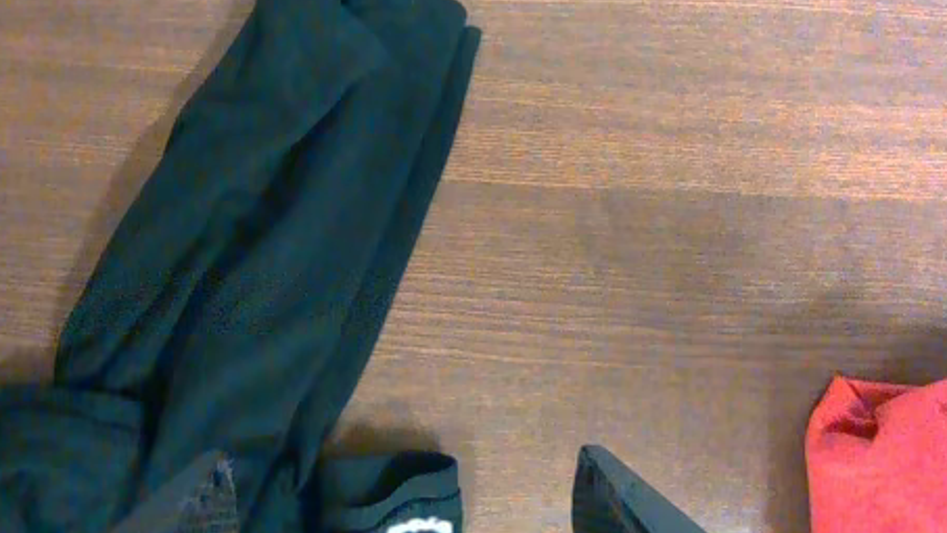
- Give me the range from the camera to the dark garment at x=220, y=335.
- 36.2 cm
- How long is a straight line from the fingertips to the red cloth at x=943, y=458?
- 38.2 cm
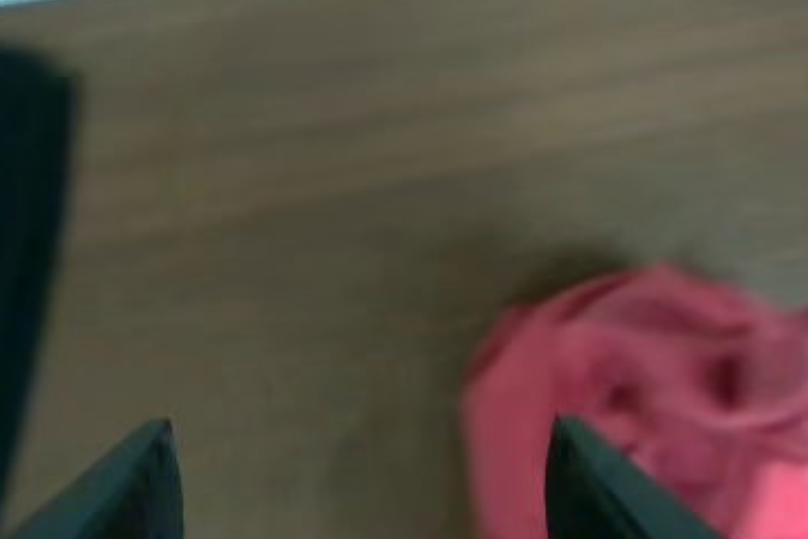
- Give me the range from the camera to the red cloth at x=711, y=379.
- 32.5 cm
